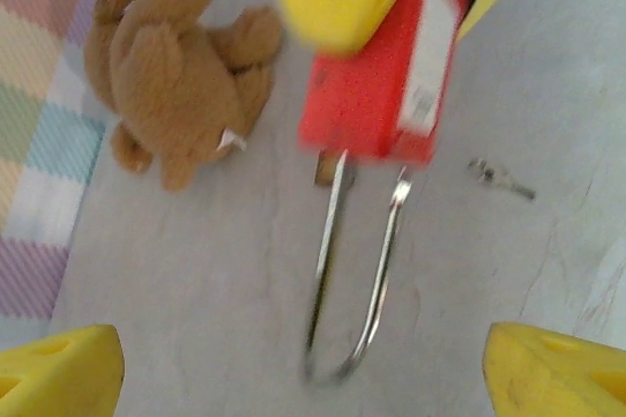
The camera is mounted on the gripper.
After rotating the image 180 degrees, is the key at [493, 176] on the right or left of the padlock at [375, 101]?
left

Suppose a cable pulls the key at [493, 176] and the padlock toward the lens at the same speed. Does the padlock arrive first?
yes

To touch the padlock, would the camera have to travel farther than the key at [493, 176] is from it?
no

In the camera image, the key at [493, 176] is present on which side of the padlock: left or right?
right

